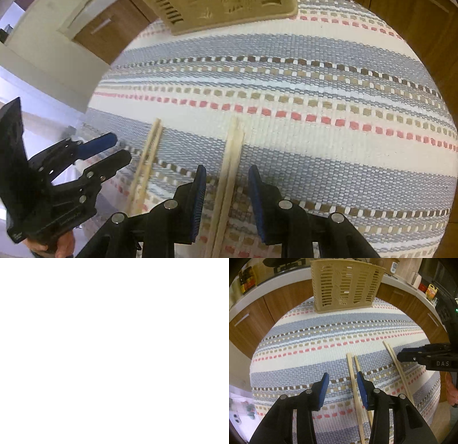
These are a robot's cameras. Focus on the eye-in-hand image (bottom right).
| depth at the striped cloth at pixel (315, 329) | 19 cm. |
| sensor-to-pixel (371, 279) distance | 16 cm. |
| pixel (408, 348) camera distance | 15 cm. |
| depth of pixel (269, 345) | 16 cm. |
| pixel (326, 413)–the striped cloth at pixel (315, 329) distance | 17 cm. |
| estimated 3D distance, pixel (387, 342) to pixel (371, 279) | 17 cm. |
